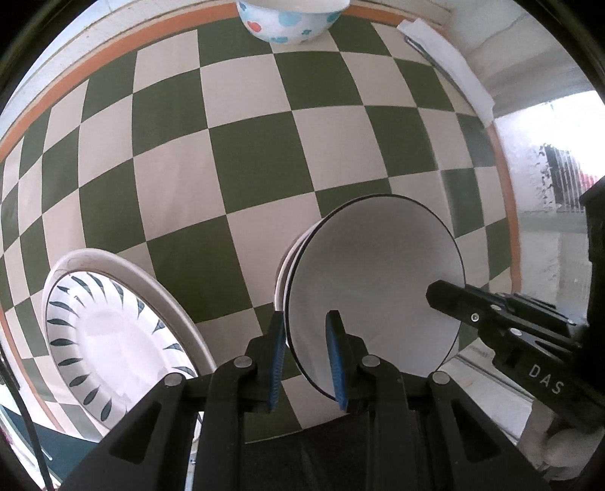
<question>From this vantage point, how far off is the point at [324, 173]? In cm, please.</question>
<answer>18.6</answer>
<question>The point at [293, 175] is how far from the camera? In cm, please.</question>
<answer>18.1</answer>
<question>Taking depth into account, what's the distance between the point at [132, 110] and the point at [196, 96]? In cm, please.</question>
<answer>6.8</answer>
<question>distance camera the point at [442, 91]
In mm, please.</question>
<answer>209</answer>
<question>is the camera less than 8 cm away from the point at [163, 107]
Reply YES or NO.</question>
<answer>NO.</answer>
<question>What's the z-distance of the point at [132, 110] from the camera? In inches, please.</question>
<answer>5.6</answer>
